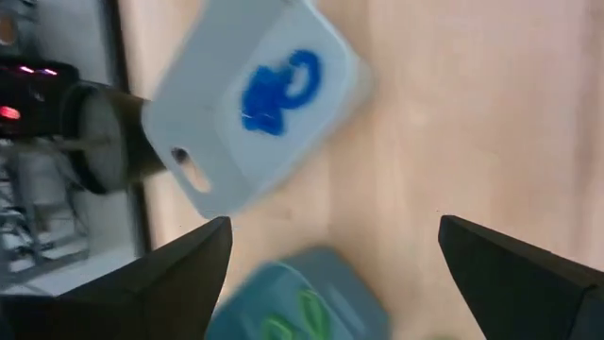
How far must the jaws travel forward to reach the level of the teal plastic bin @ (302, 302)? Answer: 17.3 centimetres
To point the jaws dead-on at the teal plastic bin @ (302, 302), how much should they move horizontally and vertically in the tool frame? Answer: left: 1.3 centimetres and down: 19.6 centimetres
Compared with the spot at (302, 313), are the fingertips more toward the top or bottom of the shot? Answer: top
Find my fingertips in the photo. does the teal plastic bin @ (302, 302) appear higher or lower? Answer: lower
